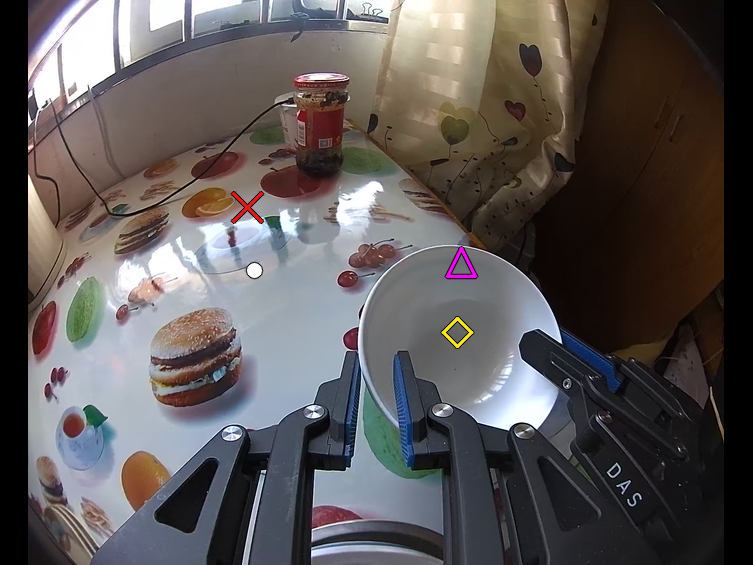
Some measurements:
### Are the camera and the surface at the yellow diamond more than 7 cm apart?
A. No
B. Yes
B

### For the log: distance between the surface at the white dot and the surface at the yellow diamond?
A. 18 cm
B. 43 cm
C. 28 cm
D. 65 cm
A

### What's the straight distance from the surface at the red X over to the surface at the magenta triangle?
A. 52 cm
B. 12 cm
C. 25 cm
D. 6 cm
C

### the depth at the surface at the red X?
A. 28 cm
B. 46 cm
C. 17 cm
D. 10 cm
A

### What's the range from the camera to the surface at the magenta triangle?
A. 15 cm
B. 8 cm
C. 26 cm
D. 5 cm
A

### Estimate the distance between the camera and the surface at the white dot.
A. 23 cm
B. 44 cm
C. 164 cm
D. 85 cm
A

